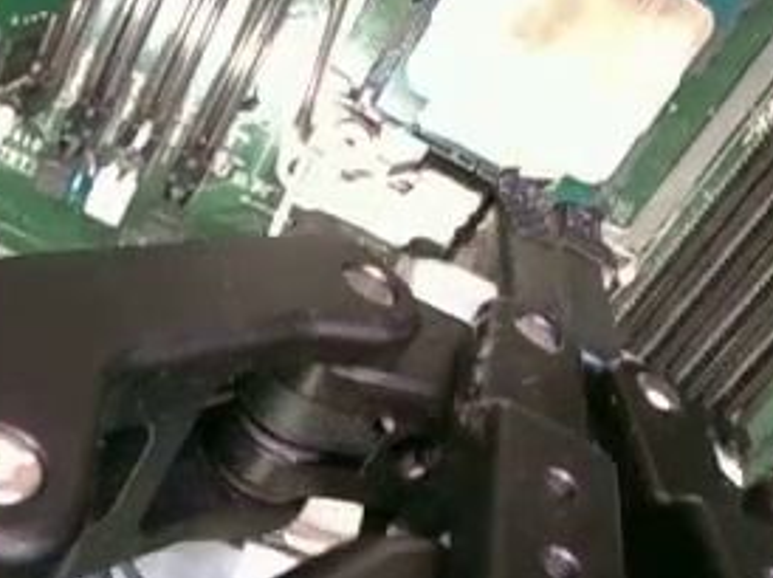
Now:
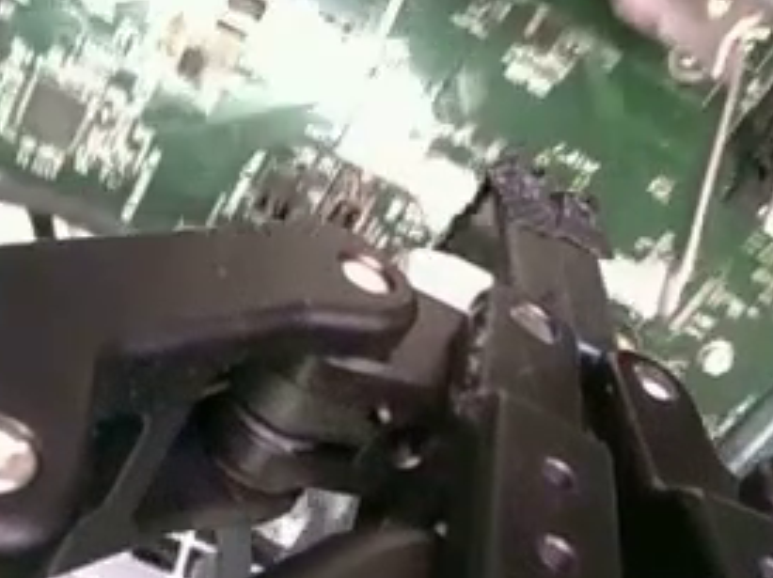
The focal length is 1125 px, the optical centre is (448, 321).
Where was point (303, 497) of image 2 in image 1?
on the gripper
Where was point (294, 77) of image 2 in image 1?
hidden
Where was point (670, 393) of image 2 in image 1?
on the gripper
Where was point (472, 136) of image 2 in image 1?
hidden
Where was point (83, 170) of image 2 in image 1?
hidden
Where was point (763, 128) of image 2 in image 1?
hidden
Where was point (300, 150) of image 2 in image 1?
hidden
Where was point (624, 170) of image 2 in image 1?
hidden
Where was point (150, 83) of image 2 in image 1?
hidden
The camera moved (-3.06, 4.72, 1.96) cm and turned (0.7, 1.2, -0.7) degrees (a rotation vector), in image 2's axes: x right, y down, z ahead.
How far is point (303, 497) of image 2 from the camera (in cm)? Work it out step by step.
Same point in image 1: it moves with the camera, so can't triangulate
Depth ≈ 11.5 cm
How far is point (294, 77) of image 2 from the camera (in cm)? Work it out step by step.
Same point in image 1: hidden, so can't triangulate
Depth ≈ 21.5 cm
